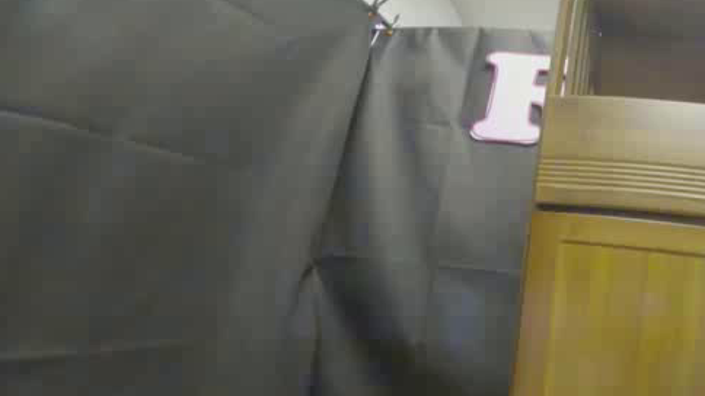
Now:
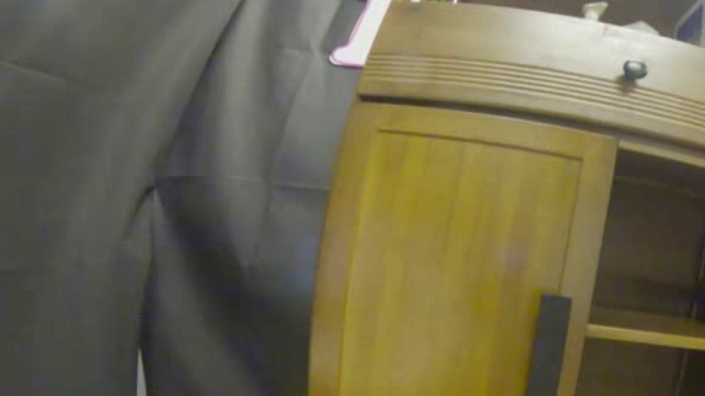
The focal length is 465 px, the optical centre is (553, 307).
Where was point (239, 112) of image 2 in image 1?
[393, 184]
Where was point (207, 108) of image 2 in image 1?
[354, 179]
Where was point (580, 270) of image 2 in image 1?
moved
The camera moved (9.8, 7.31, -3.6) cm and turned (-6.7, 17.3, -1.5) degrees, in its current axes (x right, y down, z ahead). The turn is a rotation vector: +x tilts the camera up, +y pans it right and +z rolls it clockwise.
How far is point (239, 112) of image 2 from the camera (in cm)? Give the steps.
Match in image 1: (393, 184)
Lens distortion: too large to triangulate
Estimated depth ~ 66.0 cm
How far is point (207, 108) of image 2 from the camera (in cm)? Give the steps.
Match in image 1: (354, 179)
Lens distortion: too large to triangulate
Estimated depth ~ 63.4 cm
